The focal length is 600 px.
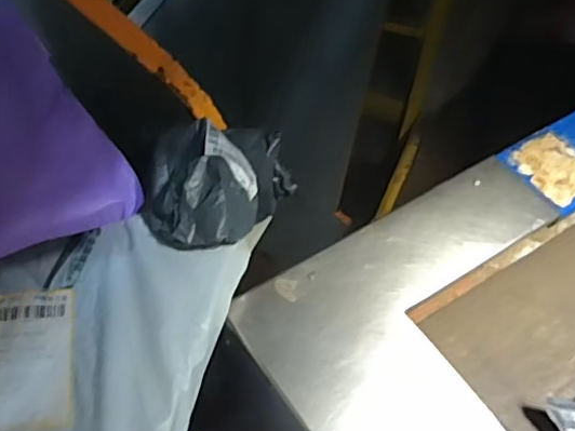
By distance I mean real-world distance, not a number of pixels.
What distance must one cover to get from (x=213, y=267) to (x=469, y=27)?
4.839ft

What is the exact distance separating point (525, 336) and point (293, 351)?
25.4 cm

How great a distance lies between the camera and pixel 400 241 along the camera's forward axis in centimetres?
68.3

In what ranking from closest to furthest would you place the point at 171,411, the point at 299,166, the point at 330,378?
1. the point at 171,411
2. the point at 330,378
3. the point at 299,166

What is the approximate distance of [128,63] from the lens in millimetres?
652

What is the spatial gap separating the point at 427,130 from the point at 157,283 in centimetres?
149.4

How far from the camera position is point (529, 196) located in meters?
0.736

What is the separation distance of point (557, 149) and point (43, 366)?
64.7cm

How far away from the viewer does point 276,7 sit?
1500 millimetres

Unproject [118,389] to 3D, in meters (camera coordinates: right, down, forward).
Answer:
(-0.141, 0.145, 0.476)

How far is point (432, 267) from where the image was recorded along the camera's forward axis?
0.668 metres

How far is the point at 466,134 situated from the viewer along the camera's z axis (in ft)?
6.463

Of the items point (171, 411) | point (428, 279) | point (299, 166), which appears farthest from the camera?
point (299, 166)

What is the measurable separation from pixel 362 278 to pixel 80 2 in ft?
1.371

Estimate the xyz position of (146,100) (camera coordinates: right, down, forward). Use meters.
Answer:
(-0.156, -0.122, 0.653)

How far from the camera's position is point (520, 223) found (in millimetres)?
709

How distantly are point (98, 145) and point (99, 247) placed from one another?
10.5 centimetres

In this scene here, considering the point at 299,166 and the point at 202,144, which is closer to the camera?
the point at 202,144

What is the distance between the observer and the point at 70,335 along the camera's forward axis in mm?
506

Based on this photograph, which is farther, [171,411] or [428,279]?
[428,279]

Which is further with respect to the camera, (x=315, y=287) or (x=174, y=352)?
(x=315, y=287)

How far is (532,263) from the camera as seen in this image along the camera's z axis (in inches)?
28.58

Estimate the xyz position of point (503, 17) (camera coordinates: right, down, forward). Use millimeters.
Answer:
(586, -542, 1827)
